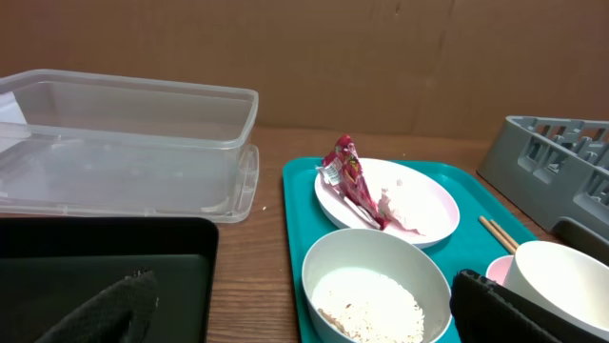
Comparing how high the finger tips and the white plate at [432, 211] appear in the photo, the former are lower.
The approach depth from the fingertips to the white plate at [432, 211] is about 0.275 m.
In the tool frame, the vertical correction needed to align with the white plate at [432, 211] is 0.154 m down.
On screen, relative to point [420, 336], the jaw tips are higher.
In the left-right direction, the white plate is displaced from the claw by 0.169 m to the right.
